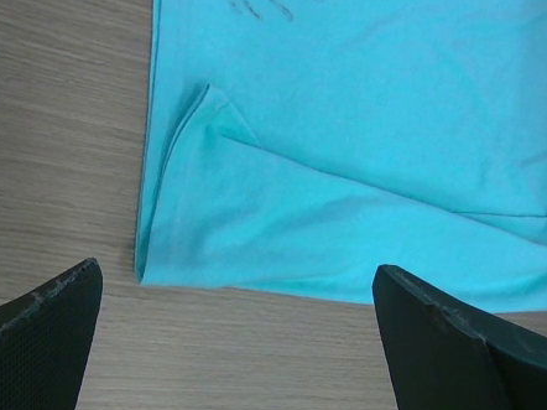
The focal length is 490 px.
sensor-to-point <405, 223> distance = 37.3cm
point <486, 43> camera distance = 40.9cm
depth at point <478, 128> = 40.5cm
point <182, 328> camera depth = 30.8cm
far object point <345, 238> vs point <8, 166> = point <345, 238>
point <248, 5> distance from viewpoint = 32.6cm
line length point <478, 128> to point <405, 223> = 10.8cm
